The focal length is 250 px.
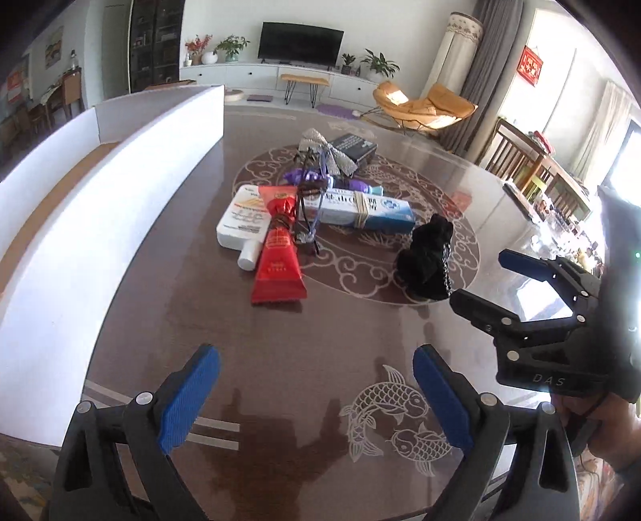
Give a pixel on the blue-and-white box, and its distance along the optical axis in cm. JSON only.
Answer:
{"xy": [367, 209], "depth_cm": 26.4}

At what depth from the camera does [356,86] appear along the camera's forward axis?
208.3 centimetres

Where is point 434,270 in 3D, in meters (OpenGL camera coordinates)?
(0.117, 0.008, -0.218)

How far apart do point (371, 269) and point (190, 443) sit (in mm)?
228

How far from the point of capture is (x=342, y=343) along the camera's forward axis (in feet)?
0.655

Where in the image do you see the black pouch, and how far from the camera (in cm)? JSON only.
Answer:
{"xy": [427, 257], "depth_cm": 22.4}

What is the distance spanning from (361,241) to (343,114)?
2.411 meters

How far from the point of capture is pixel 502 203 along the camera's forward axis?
462 mm

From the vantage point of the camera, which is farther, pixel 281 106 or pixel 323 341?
pixel 281 106

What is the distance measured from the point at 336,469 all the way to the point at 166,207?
31.9 centimetres

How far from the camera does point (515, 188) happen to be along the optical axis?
1.837ft

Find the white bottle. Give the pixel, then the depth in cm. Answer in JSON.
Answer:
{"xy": [240, 223], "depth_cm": 23.2}

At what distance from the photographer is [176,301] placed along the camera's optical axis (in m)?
0.193

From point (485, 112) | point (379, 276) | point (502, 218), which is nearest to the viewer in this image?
point (379, 276)

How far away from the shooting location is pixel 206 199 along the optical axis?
0.273m

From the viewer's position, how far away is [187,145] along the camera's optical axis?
0.849 ft

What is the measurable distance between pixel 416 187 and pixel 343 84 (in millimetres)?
2607

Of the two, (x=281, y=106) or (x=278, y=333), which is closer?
(x=278, y=333)

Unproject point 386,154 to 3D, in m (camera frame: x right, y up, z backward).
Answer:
(0.148, 0.254, -0.439)

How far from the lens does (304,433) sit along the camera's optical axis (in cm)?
15.3
